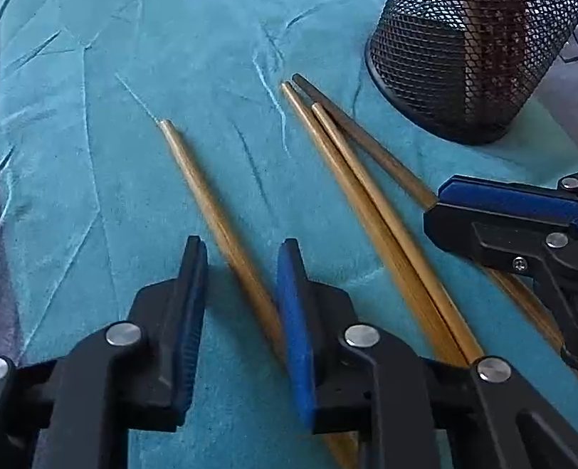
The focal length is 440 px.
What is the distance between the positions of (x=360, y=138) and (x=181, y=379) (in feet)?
0.369

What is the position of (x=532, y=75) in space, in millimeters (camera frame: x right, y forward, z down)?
(97, 143, -56)

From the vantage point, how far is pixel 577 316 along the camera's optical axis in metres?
0.088

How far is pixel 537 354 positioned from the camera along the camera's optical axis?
0.433 feet

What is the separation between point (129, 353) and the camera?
2.98 inches

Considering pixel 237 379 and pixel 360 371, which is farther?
pixel 237 379

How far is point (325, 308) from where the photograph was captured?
0.096 m

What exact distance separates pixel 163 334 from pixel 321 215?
72 mm

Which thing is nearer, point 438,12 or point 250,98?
point 438,12

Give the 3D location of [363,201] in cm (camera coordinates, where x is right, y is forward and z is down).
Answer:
(2.5, 14.4, -1.1)

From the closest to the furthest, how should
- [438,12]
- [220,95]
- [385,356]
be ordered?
[385,356] < [438,12] < [220,95]

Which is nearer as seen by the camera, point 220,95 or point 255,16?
point 220,95

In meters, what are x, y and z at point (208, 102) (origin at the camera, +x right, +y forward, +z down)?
(-0.029, 0.152, -0.047)

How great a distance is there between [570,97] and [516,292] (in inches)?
5.54

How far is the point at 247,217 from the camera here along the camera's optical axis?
0.135 m

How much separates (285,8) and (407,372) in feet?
0.570

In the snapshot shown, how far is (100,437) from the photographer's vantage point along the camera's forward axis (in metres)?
0.055

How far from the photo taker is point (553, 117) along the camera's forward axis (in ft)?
0.634

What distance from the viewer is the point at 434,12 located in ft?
0.440

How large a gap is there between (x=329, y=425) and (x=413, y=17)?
13.8 centimetres

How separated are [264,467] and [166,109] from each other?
0.396 ft

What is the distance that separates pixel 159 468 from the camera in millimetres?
97

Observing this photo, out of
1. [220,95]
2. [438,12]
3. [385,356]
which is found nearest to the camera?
[385,356]
